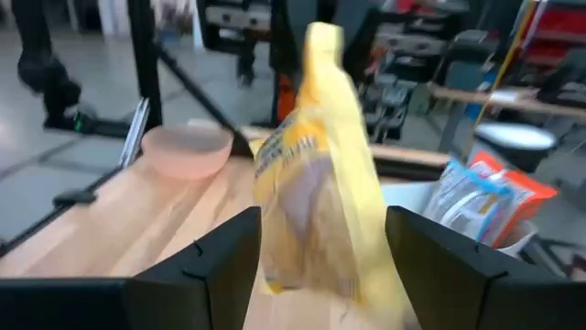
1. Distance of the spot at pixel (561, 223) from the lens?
approx. 206.4 centimetres
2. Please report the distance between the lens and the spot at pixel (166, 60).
approx. 60.3 centimetres
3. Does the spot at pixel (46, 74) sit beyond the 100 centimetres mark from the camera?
nope
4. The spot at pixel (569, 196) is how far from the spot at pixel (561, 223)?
approx. 54.5 centimetres
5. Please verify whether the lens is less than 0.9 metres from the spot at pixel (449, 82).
nope
